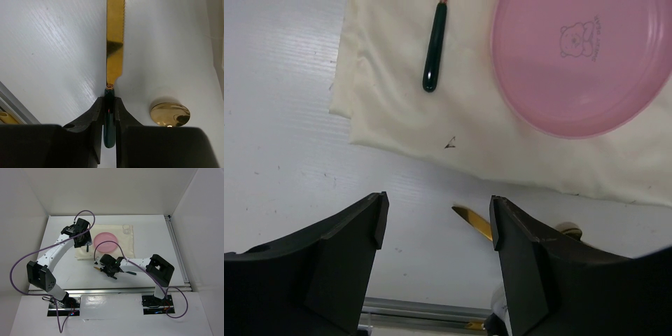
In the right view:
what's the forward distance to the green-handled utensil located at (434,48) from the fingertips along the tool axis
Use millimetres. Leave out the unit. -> 185
